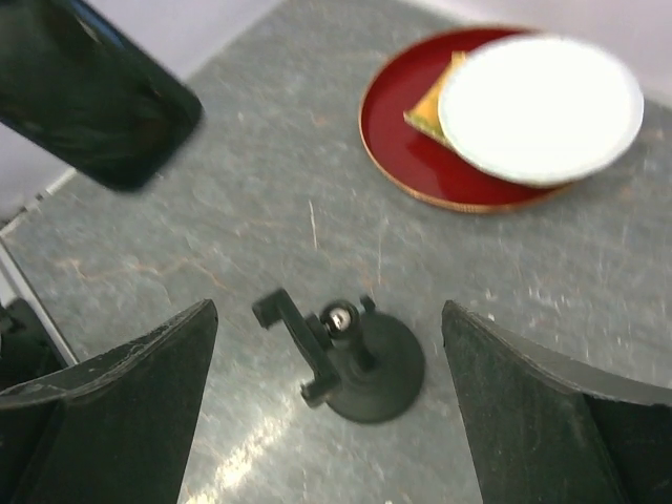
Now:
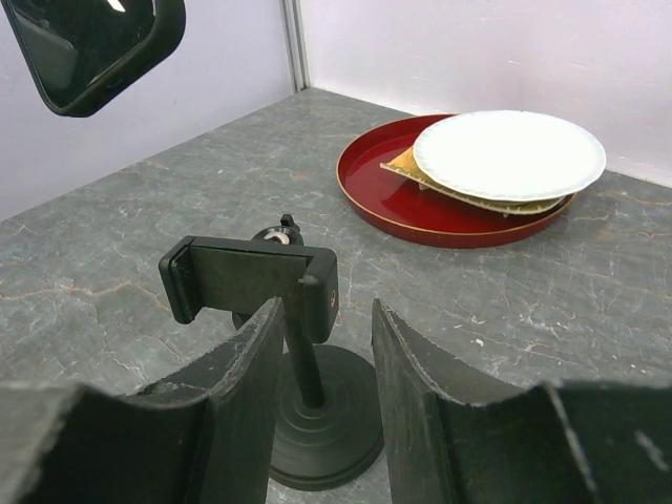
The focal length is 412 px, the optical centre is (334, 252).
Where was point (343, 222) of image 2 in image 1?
[370, 182]
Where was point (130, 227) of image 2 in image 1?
[170, 194]
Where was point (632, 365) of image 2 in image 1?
[618, 340]
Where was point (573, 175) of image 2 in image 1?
[602, 144]
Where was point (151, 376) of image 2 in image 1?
[227, 353]
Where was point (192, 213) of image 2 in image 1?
[224, 175]
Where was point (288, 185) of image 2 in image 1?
[311, 133]
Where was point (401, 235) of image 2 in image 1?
[425, 203]
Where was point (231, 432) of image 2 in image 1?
on the gripper
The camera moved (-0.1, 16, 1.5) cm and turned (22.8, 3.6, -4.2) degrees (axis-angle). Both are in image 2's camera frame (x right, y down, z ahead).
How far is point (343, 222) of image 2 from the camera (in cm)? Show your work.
Match in image 1: (370, 182)
Lens distortion: small
Without the rotation = (370, 182) rotated by (-22.8, -3.6, 4.2) degrees = (343, 350)
Parallax in y = 350 - 222 = 128 px
Pixels from centre = 350 - 252 = 98 px
Depth = (focal length · move down - pixels from centre · move ahead) / parallax = (412 · 16 - 98 · 1.5) / 128 = (6592 - 147) / 128 = 6445 / 128 = 50.4 cm
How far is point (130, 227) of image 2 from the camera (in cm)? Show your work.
Match in image 1: (170, 194)
Lens distortion: small
Without the rotation = (170, 194) rotated by (-22.8, -3.6, 4.2) degrees = (134, 348)
Parallax in y = 348 - 227 = 121 px
Pixels from centre = 348 - 252 = 96 px
Depth = (focal length · move down - pixels from centre · move ahead) / parallax = (412 · 16 - 96 · 1.5) / 121 = (6592 - 144) / 121 = 6448 / 121 = 53.3 cm
